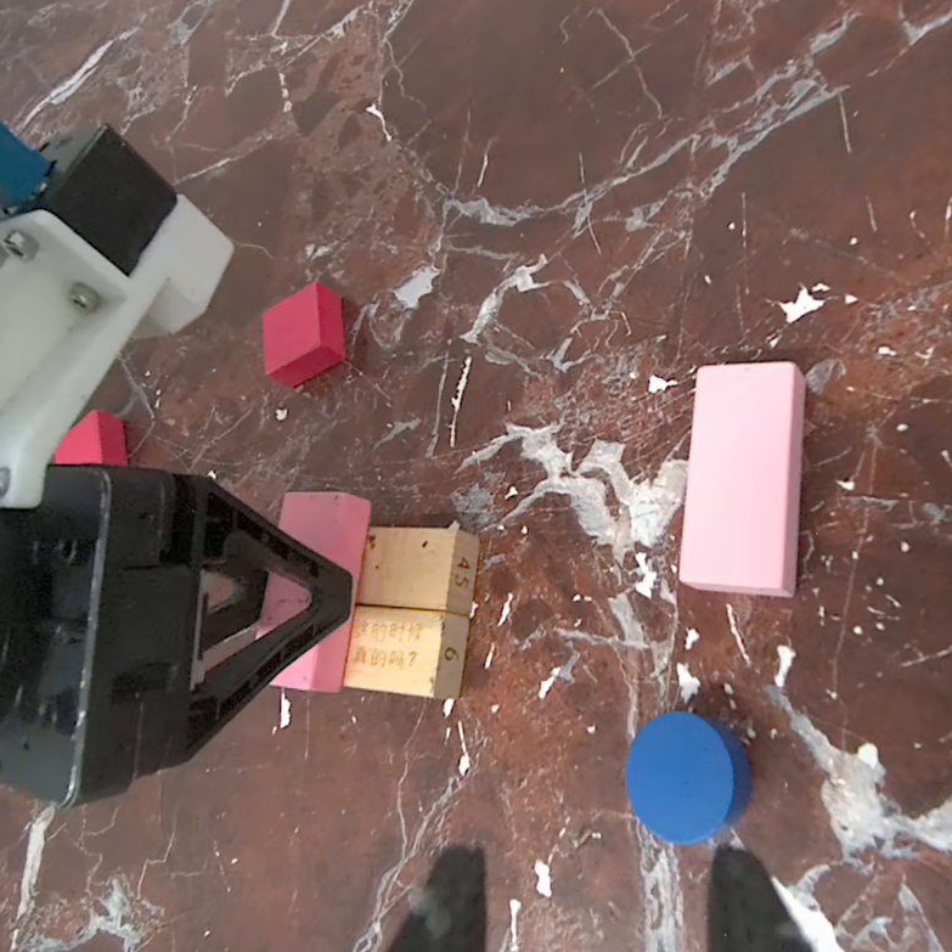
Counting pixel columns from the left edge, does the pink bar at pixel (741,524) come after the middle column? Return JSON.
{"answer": "yes"}

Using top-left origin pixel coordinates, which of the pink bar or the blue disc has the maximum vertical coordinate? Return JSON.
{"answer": "the blue disc"}

